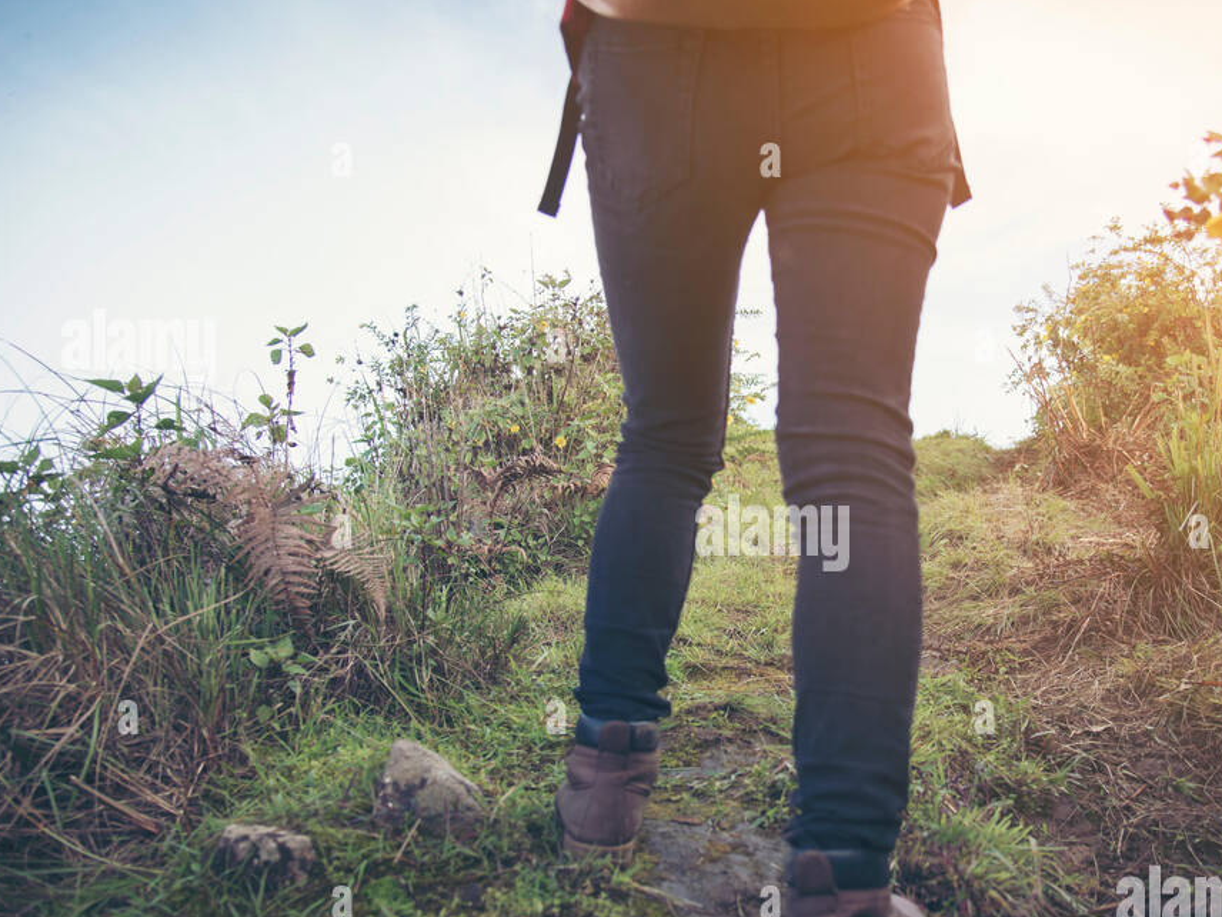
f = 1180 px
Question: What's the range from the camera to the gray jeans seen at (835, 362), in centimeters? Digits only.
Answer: 115.8

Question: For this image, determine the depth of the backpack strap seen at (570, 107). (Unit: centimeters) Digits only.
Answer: 138.1

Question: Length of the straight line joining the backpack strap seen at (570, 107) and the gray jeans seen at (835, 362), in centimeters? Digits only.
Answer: 50.5

